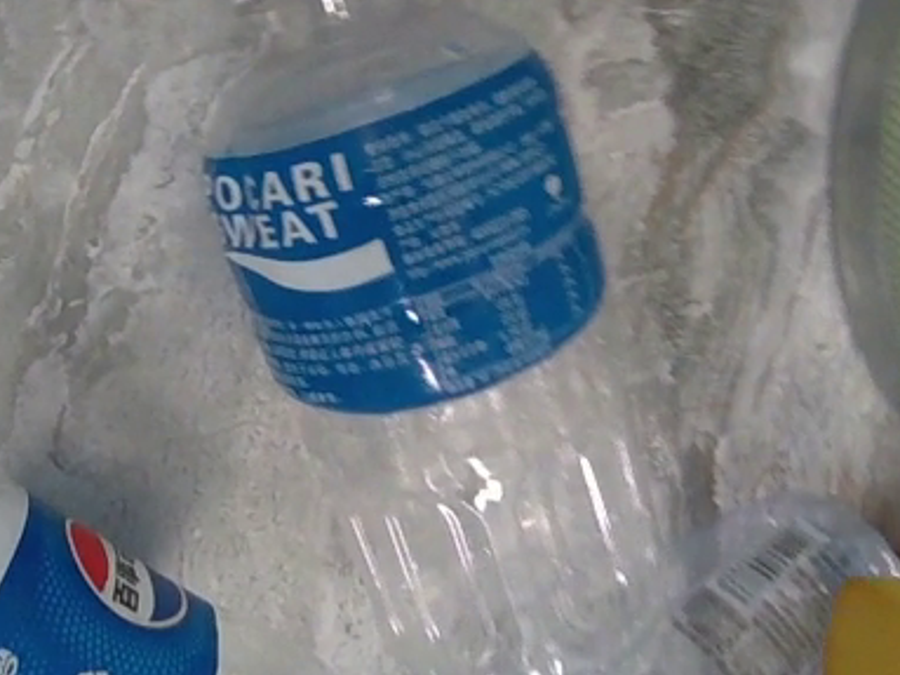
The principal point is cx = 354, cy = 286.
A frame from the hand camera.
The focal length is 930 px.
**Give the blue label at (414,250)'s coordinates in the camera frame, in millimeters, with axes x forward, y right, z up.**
(136, 9, 5)

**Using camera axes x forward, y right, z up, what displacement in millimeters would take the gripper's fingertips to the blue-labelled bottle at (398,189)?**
(41, 5, 49)

